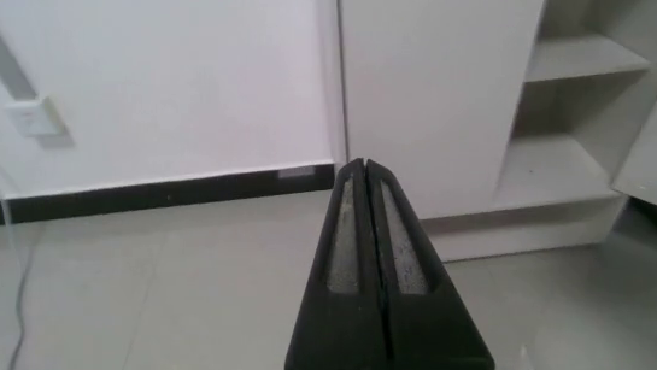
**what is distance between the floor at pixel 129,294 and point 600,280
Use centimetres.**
~81.8 cm.

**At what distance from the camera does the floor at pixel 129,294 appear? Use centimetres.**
~68.2 cm.

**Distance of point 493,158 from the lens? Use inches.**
~21.7 in.

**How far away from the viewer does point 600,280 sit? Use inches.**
~26.2 in.

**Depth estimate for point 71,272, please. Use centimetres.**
~72.1 cm.

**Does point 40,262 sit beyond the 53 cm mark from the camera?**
Yes.

